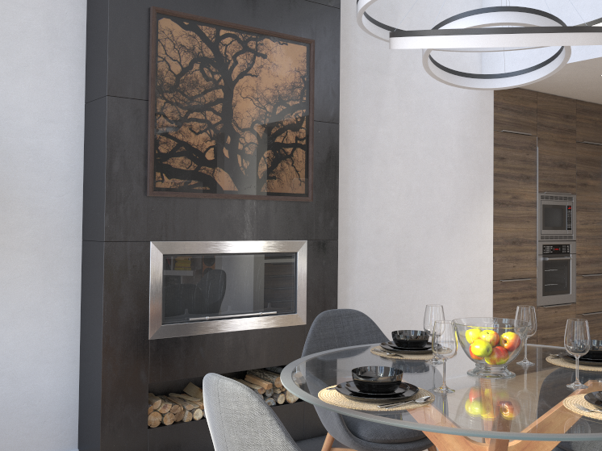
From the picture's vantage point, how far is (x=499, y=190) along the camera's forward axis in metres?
5.92

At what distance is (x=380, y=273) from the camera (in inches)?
202

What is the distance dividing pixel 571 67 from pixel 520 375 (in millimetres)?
3468

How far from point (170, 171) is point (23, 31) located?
3.36 ft

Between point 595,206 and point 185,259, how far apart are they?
451cm

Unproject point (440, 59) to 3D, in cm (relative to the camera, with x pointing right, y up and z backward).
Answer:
(108, 129, -549)

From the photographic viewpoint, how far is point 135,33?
3.71m

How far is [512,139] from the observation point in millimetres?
6020

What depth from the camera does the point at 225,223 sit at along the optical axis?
13.2ft

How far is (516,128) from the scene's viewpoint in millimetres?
6051

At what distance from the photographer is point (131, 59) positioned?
370cm

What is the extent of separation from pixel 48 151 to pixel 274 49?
1.39m

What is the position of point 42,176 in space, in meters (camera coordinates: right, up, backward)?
(-1.34, 0.26, -3.76)

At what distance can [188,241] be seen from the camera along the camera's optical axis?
3893 millimetres

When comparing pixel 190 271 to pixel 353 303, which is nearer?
pixel 190 271

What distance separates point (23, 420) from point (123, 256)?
0.97 metres

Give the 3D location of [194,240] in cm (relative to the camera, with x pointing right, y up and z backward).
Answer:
(-58, -8, -392)

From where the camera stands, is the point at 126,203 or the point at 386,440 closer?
the point at 386,440

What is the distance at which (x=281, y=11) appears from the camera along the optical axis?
13.9 ft

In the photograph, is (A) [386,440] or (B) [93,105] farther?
(B) [93,105]

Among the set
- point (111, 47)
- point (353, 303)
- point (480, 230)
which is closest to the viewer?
point (111, 47)

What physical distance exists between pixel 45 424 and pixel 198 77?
1.99 meters

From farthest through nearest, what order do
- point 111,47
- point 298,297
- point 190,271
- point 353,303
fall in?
point 353,303 > point 298,297 > point 190,271 > point 111,47
